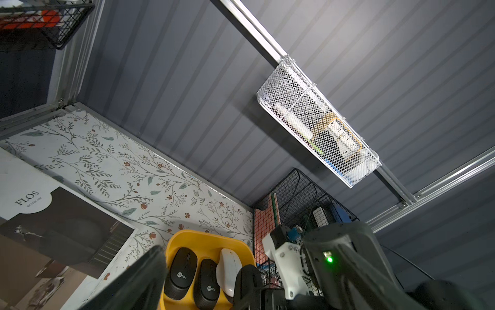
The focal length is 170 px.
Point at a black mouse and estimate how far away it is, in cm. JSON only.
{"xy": [207, 287], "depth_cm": 37.8}
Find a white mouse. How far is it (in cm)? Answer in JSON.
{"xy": [229, 266], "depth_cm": 41.8}
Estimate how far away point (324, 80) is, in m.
0.496
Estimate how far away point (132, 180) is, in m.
0.463
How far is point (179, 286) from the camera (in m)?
0.348
